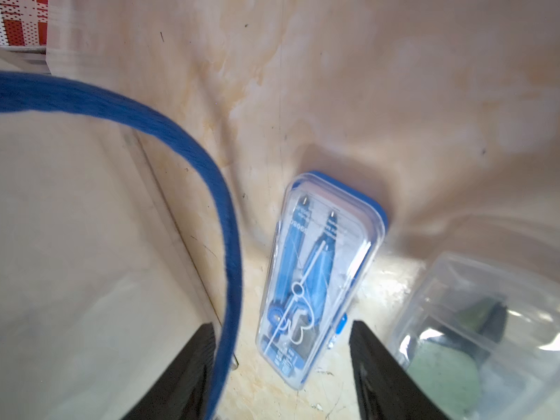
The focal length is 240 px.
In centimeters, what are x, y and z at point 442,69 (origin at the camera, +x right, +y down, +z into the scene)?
(5.4, -4.4, 7.9)

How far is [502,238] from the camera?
0.083 m

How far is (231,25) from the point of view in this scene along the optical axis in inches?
5.03

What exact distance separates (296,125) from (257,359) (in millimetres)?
210

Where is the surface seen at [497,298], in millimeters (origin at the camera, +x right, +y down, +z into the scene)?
(81, 31, 89)

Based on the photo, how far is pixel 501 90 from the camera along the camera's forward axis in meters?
0.072

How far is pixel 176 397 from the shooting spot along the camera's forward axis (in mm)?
66

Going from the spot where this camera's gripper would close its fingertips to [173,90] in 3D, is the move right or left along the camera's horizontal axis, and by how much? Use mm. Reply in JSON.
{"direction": "left", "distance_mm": 81}

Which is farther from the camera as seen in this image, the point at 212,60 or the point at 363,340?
the point at 212,60

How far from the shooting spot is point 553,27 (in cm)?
6.3

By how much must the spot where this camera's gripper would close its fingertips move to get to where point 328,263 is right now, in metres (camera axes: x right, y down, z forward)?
(0.026, -0.025, 0.025)

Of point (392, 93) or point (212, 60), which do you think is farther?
point (212, 60)

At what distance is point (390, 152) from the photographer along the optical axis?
3.82 inches

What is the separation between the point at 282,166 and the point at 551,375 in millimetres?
133

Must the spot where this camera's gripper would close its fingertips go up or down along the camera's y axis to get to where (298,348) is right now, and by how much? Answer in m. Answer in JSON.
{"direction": "down", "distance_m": 0.033}

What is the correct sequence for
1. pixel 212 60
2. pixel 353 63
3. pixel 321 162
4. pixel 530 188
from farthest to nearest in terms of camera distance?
pixel 212 60
pixel 321 162
pixel 353 63
pixel 530 188

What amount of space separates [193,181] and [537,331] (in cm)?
21.4

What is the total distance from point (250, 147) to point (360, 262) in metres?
0.089

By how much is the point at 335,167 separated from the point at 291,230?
4.0 cm

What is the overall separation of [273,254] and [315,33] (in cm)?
11.2

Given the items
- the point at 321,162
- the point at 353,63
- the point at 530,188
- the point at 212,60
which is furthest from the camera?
the point at 212,60

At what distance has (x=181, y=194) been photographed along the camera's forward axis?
225 mm

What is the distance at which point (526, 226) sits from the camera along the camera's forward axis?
78 millimetres

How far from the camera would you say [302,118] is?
11.8 cm

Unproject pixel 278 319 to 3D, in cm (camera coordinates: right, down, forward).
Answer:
(-0.1, 6.7, 15.6)

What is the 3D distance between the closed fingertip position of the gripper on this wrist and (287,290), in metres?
0.050
